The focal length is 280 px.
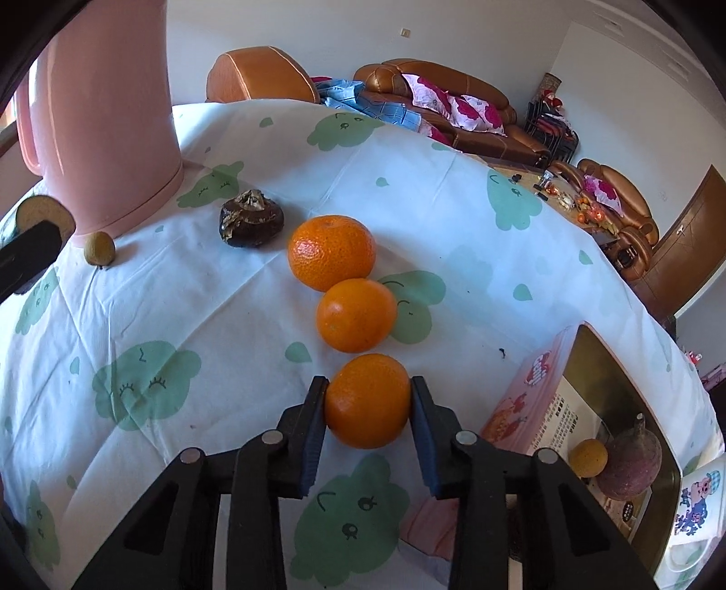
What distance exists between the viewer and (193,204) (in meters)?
0.177

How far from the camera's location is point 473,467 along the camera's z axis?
0.063 m

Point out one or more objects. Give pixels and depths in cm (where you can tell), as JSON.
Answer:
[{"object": "purple fruit", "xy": [631, 459]}, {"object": "small brownish fruit", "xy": [99, 248]}, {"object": "open tin", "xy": [522, 409], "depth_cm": 10.8}]

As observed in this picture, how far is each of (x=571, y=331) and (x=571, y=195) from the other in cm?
198.4

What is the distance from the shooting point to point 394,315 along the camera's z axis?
0.437 feet

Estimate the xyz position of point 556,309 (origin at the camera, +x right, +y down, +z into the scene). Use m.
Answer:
(0.128, -0.002, 0.156)

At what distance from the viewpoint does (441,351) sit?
0.151 meters

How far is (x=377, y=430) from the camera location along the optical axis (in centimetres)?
9.7

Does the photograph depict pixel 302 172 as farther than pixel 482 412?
Yes

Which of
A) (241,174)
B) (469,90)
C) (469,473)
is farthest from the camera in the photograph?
(469,90)

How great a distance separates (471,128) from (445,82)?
1.961ft

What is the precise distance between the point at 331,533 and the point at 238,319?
0.114 meters

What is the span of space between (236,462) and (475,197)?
189mm

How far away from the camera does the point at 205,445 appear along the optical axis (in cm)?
9.9

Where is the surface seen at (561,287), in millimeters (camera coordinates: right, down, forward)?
(131, -17, 154)

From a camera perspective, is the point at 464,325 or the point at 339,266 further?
the point at 464,325

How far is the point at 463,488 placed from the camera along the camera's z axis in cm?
6.3

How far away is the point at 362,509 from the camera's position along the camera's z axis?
0.325 ft
